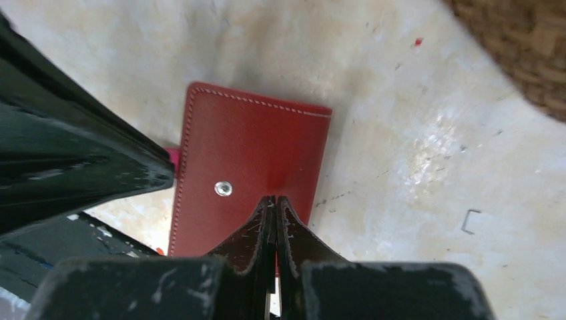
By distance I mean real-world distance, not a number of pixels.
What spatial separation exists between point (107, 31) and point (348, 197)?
0.614 feet

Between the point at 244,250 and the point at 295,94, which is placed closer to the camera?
the point at 244,250

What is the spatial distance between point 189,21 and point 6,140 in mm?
114

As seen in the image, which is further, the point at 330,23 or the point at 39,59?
the point at 330,23

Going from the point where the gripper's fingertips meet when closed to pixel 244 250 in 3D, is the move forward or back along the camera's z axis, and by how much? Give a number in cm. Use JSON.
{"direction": "back", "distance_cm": 6.9}

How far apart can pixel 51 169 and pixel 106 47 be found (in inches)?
4.68

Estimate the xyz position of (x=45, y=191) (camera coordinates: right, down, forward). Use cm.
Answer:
(-9.2, 1.2, 11.1)

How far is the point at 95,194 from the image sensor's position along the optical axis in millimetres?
125

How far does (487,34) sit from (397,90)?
1.72 inches

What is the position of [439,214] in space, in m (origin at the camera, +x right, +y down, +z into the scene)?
(0.088, 0.029, 0.161)

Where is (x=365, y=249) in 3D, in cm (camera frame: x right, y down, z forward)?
(5.1, 5.4, 17.7)

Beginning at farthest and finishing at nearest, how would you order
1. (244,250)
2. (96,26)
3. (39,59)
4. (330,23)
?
(96,26)
(330,23)
(39,59)
(244,250)

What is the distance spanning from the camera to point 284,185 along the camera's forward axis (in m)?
0.158

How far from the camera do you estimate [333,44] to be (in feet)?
0.506

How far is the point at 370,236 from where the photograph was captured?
0.175 meters

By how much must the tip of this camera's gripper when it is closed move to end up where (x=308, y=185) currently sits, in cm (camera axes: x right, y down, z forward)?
(1.8, -0.7, 1.2)

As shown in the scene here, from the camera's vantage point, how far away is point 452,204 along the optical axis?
158 millimetres

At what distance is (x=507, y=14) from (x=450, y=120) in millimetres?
58

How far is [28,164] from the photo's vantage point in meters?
0.103

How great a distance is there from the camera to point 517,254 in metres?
0.156

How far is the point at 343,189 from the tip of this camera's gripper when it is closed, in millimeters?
46

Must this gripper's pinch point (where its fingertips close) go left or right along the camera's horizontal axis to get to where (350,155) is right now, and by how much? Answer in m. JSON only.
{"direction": "right", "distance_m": 0.043}

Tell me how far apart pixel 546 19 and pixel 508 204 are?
100mm

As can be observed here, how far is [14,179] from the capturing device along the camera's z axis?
0.100 meters

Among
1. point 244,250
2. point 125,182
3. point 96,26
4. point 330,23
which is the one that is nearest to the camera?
point 244,250

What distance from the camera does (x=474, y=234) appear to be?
159 mm

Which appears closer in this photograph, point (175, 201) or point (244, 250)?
point (244, 250)
